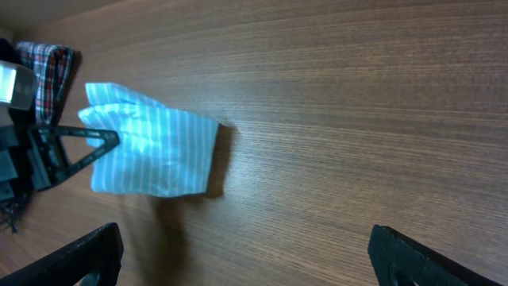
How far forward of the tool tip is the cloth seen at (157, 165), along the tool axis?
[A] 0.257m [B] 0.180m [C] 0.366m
B
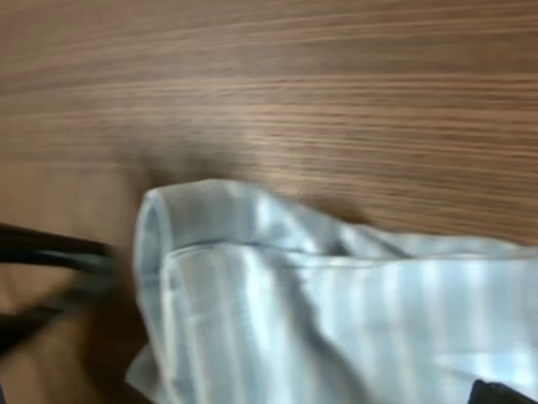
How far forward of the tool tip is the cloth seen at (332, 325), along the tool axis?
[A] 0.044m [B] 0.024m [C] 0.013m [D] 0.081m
A
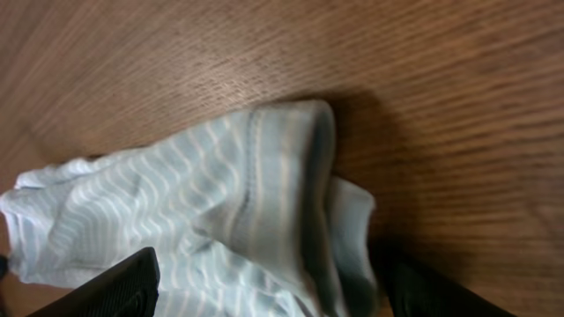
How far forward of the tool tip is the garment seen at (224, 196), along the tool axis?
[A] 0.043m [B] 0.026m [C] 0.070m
B
